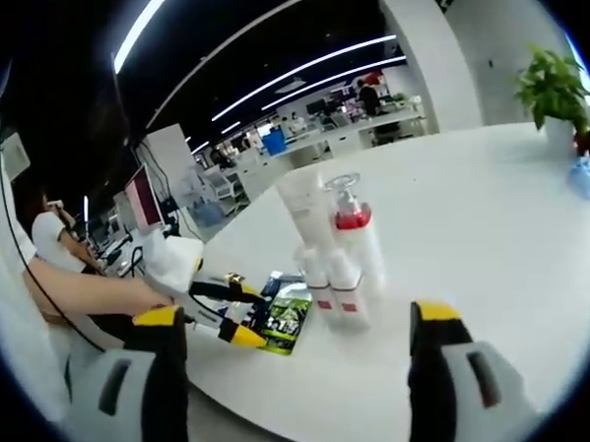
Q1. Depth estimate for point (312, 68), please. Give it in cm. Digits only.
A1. 429.3

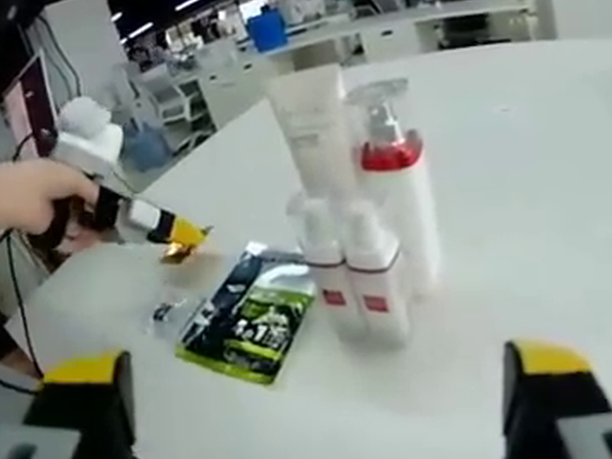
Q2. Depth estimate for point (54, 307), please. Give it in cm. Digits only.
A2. 44.8

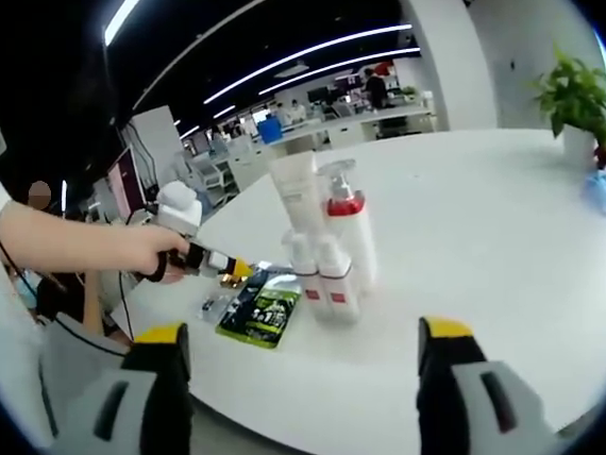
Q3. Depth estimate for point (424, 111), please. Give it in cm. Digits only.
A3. 195.5

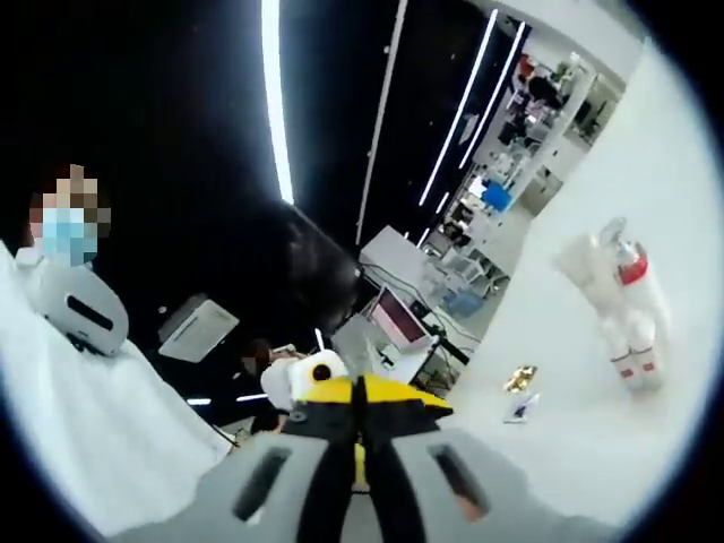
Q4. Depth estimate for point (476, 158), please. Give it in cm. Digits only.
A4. 463.9

